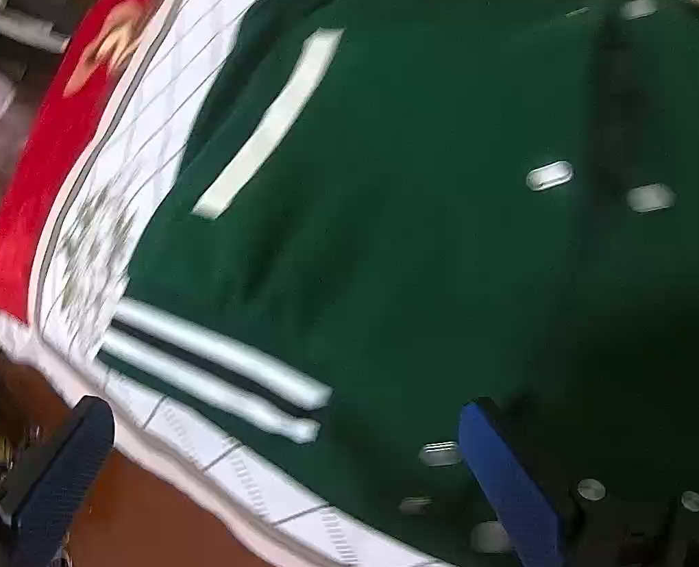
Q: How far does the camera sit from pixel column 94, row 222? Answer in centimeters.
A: Relative to the camera, pixel column 94, row 222 sits at a depth of 32.3 cm.
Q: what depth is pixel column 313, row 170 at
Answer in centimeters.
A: The range from the camera to pixel column 313, row 170 is 21.9 cm.
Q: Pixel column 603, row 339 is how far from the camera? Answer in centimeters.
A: Pixel column 603, row 339 sits 14.6 cm from the camera.
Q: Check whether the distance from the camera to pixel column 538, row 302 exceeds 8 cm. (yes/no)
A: Yes.
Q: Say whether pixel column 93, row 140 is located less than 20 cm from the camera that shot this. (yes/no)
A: No.
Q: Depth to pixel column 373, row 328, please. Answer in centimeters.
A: Pixel column 373, row 328 sits 18.7 cm from the camera.
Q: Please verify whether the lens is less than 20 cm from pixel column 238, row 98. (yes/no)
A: No.
